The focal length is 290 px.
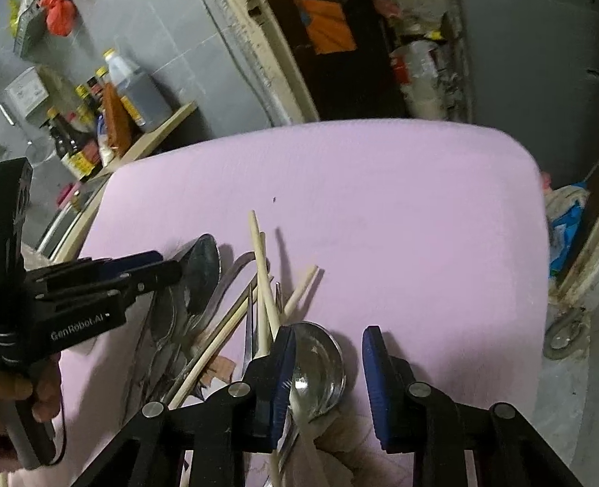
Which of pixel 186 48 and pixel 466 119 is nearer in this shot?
pixel 186 48

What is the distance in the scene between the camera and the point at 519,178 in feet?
0.436

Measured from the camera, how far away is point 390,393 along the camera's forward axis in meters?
0.074

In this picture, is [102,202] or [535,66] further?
[535,66]

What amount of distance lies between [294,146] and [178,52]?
508 mm

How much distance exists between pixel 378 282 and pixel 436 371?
53 millimetres

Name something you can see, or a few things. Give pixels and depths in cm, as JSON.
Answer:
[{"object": "ladle", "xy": [318, 368], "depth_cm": 11.5}]

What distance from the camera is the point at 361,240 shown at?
0.156m

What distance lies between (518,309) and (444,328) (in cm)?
3.5

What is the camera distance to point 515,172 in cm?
13.5

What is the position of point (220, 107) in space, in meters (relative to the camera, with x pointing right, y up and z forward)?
(-0.188, 0.314, 0.598)

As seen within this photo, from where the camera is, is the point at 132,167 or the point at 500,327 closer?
the point at 500,327

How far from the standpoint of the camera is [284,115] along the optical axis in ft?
1.866

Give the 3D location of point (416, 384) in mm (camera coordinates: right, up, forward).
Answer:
(35, -42, 74)

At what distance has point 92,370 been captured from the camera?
198mm

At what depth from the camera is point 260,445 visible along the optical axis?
62mm

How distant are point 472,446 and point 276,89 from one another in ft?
1.977

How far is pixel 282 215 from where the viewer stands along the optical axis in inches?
7.66
